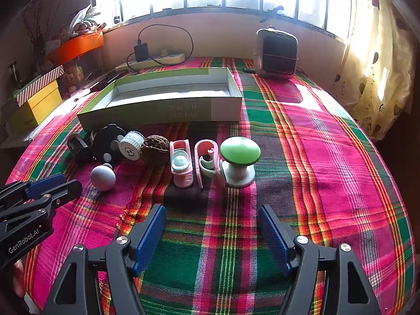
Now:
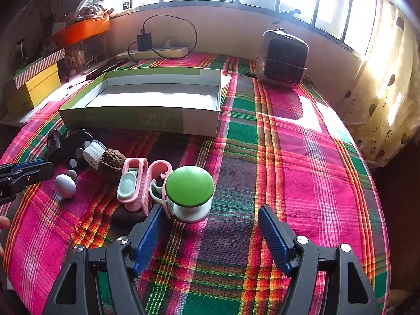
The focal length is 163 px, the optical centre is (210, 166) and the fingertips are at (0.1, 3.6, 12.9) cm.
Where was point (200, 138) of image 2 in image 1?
[227, 123]
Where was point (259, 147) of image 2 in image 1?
[276, 126]
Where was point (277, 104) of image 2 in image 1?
[280, 92]
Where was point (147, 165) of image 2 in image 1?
[191, 145]
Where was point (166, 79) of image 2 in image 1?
[177, 81]
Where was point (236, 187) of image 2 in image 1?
[269, 156]
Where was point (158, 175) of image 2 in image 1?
[205, 152]
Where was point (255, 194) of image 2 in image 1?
[285, 159]
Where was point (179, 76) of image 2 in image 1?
[189, 77]
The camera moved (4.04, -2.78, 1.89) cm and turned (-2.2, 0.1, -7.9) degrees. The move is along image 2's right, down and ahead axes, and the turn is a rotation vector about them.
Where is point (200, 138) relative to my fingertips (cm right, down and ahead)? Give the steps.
Same point in image 1: (227, 123)
Lens distortion: small
Without the rotation = (227, 123) rotated by (2.2, -0.1, 7.9) degrees = (233, 119)
Parallax in x = 233 − 200 = 33 px
Pixels from centre = 233 − 210 = 23 px
Depth = (focal length × move right − pixels from centre × move ahead) ÷ parallax = (163 × 4.04 − 23 × 1.89) ÷ 33 = (658.52 − 43.47) ÷ 33 = 615.05 ÷ 33 = 18.6 cm
Right of the camera = (x − centre x) × depth ÷ focal length = (200 − 210) × 18.6 ÷ 163 = -1.1 cm
Down from the camera = (y − centre y) × depth ÷ focal length = (138 − 166) × 18.6 ÷ 163 = -3.2 cm
Offset = (right, down, depth) − fingertips = (-1.1, -3.2, 18.6) − (0.1, 3.6, 12.9) = (-1.2, -6.8, 5.7) cm
If I closed now, would that point be between the fingertips? no
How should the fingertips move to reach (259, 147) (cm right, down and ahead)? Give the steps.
Same point in image 1: (276, 126)
Lens distortion: too large to triangulate
Depth by eye ≈ 18.3 cm
Right of the camera ≈ 5.7 cm
Down from the camera ≈ -2.1 cm
Offset = (right, down, depth) − fingertips = (5.7, -2.1, 18.3) − (0.1, 3.6, 12.9) = (5.6, -5.7, 5.4) cm
If I closed now, would that point be between the fingertips? no
